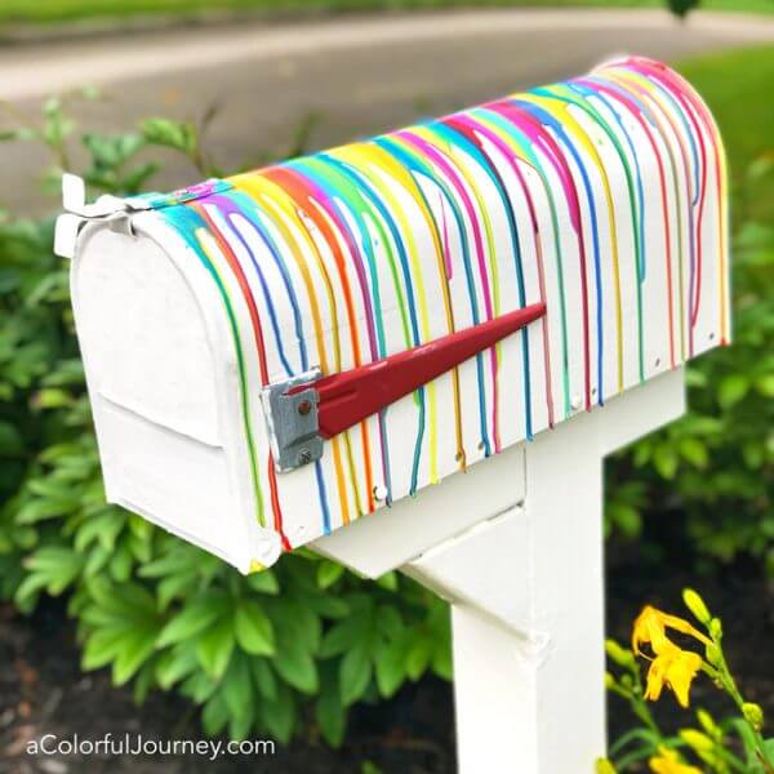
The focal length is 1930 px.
If you measured straight from the metal bracket seen at (293, 421) to the mailbox seen at (422, 367) with a ruler, what would you get (m)? A rough figure will do. Just the number.
0.1

Would the metal bracket seen at (293, 421) go between two walls 0.02 meters apart? Write 1 for yes and 0 for no.
0

I'd like the distance from the camera to the mailbox seen at (422, 367). Measure in m. A rough figure will do. Just the number.
1.3

